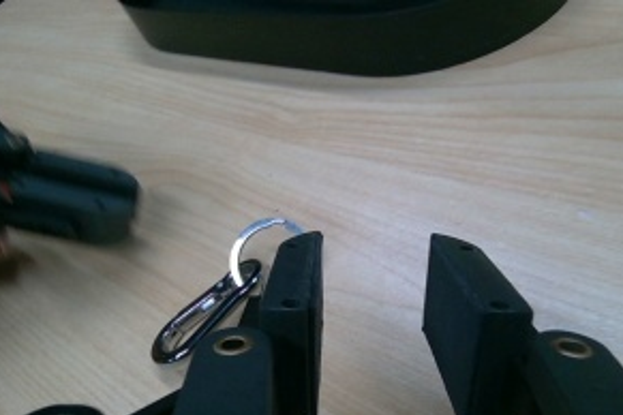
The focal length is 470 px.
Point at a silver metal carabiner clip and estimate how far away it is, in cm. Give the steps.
Position in the image: (178, 336)
Edge pixels: (156, 361), (254, 259)
Apparent size = sqrt((254 - 156)^2 + (361 - 259)^2) = 141 px
Physical size: about 4.9 cm
Depth = focal length * physical size / apparent size = 470 * 4.9 / 141 = 16.3 cm
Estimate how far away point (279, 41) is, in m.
0.230
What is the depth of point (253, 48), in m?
0.245
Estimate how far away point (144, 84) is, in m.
0.283
